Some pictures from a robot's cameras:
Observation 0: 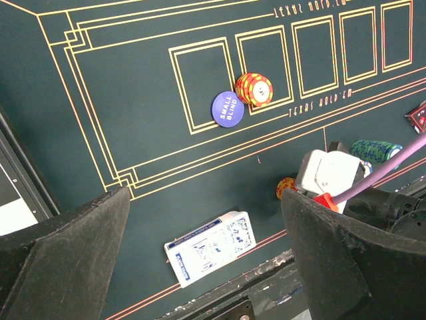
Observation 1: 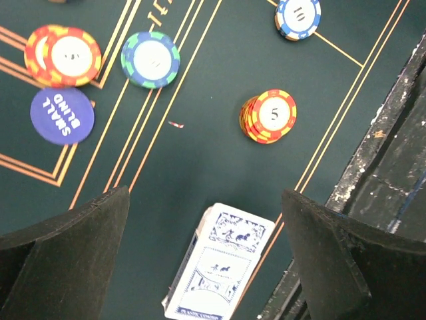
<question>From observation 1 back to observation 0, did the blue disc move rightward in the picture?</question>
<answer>yes</answer>
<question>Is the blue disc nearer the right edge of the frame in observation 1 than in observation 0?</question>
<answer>no</answer>
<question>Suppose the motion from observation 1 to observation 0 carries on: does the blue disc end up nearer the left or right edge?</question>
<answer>right</answer>
